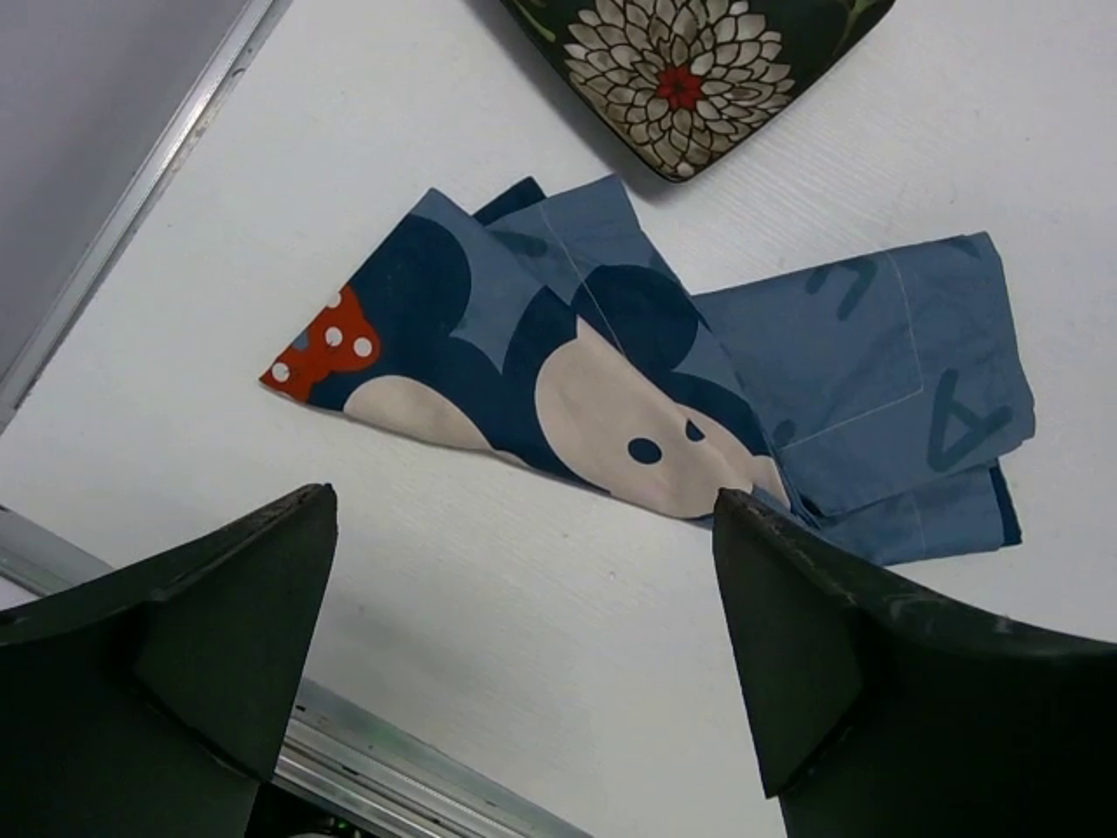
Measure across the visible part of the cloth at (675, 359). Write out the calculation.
Physical span: about 42.2 cm
Opposite edges: (326, 305), (1031, 415)
Span in pixels = sqrt((1031 - 326)^2 + (415 - 305)^2) = 714 px
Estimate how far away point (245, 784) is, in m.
0.107
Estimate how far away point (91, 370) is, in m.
0.371
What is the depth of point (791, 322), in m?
0.404
